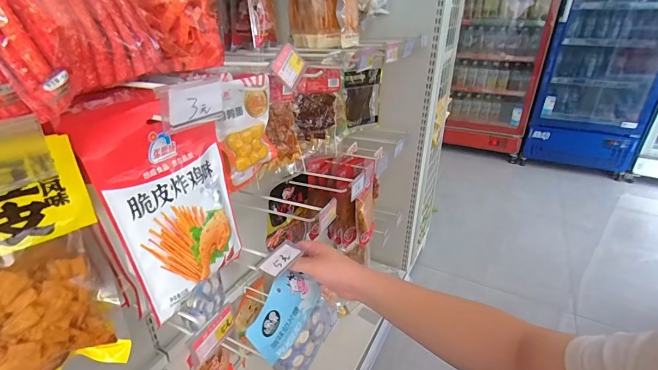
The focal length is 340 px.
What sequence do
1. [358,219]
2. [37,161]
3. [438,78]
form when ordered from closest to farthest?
[37,161] < [358,219] < [438,78]

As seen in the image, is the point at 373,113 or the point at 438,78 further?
the point at 438,78

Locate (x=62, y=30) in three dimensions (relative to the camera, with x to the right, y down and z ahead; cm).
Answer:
(-21.7, -12.6, 27.8)

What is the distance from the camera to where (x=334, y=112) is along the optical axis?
84.6 cm

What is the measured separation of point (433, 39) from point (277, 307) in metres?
1.02

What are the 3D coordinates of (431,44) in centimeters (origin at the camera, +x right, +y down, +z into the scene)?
(34.3, -47.0, 114.5)

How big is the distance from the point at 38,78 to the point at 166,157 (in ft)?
0.48

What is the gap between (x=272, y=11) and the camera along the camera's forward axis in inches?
30.56

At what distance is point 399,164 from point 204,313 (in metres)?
0.87

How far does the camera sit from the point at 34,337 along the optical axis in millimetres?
306

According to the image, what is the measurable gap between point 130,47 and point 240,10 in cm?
43.7

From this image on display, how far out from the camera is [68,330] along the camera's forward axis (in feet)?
1.07

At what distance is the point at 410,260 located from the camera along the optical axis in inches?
62.04

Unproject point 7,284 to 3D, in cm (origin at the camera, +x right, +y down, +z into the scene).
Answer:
(-27.5, 8.5, 29.2)

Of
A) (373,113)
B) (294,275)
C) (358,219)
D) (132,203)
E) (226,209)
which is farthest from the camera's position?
(373,113)

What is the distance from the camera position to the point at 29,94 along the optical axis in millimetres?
271

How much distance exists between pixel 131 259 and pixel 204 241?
91mm

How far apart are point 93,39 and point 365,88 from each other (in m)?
0.85

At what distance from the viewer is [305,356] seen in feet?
1.96

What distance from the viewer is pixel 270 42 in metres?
0.82

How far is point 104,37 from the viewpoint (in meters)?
0.31

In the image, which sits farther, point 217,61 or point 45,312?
point 217,61

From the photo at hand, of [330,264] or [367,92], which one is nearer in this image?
[330,264]
